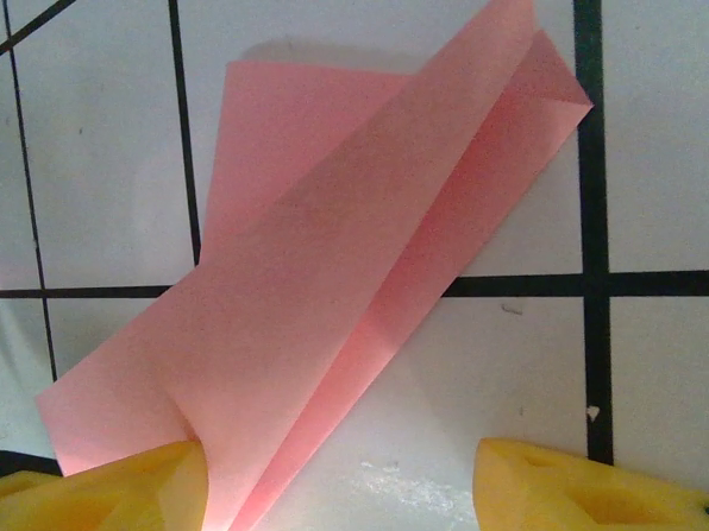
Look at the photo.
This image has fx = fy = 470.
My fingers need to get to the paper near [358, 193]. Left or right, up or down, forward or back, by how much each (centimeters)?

right: 0.4, up: 4.8, forward: 2.4

